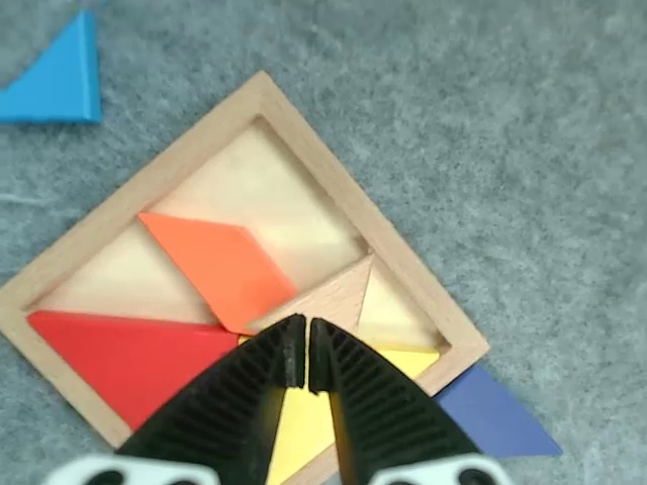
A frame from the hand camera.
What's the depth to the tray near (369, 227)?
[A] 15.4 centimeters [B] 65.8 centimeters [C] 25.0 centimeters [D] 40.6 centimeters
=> A
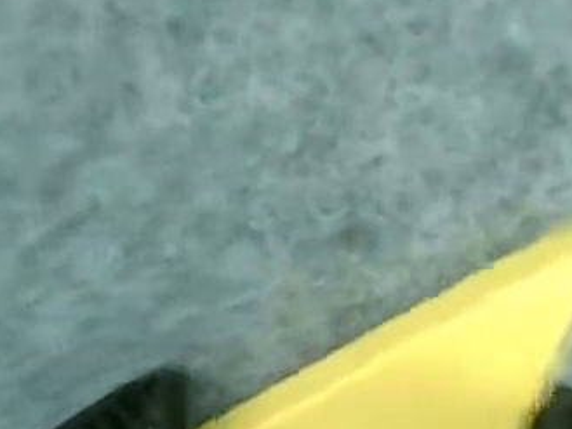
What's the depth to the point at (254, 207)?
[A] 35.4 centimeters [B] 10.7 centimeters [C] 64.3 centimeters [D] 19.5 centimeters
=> B
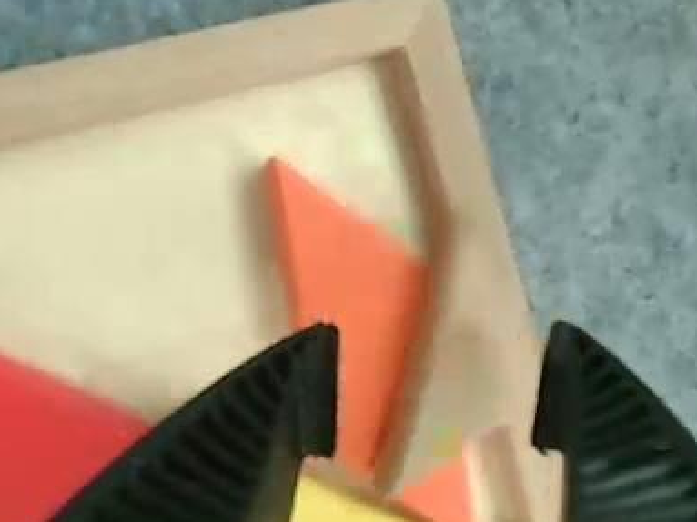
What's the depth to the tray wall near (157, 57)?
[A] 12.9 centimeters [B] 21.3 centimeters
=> A
